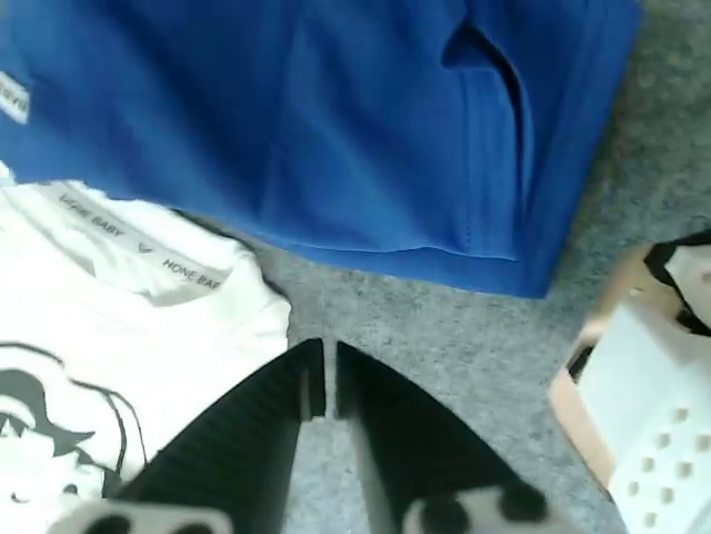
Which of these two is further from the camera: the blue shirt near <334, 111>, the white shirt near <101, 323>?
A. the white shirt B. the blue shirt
A
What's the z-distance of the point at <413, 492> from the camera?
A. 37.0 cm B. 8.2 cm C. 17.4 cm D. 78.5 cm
B
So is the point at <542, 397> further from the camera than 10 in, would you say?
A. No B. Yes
A
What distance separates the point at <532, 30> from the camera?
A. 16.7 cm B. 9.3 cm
A
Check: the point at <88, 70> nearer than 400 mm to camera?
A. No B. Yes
B
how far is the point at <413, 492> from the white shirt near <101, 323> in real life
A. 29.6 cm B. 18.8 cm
B
